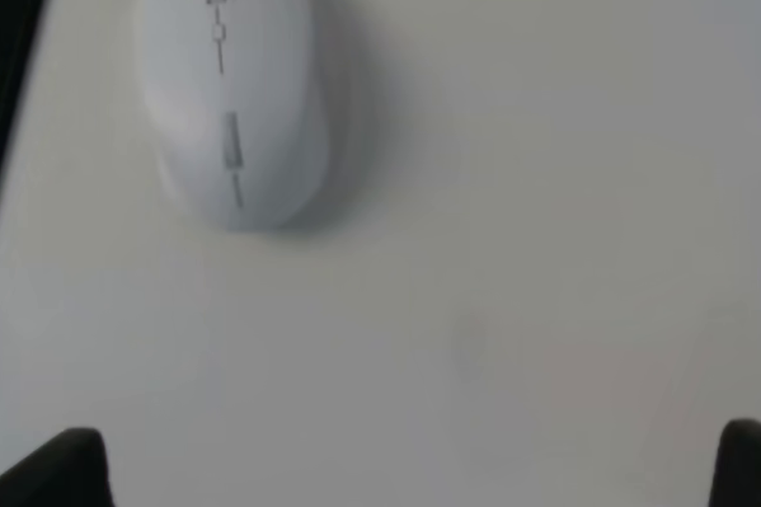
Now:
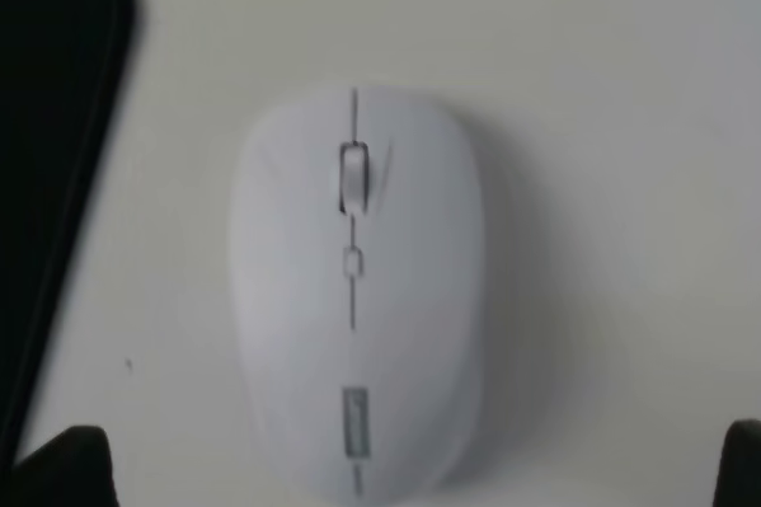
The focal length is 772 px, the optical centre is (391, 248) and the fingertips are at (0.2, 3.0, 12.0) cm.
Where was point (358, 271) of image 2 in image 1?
[222, 36]
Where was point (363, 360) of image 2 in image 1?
[231, 92]
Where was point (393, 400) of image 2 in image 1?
[256, 121]
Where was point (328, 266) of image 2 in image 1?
[200, 37]
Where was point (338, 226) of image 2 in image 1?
[206, 13]
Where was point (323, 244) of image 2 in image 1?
[196, 25]
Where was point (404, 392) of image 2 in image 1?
[266, 117]
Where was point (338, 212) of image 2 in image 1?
[206, 4]
